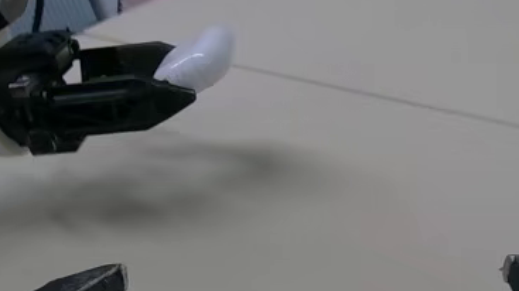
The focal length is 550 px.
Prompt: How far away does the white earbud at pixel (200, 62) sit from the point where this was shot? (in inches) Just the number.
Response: 11.2

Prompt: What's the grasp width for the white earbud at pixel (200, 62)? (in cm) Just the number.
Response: 2.6

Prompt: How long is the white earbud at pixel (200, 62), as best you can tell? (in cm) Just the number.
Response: 4.2

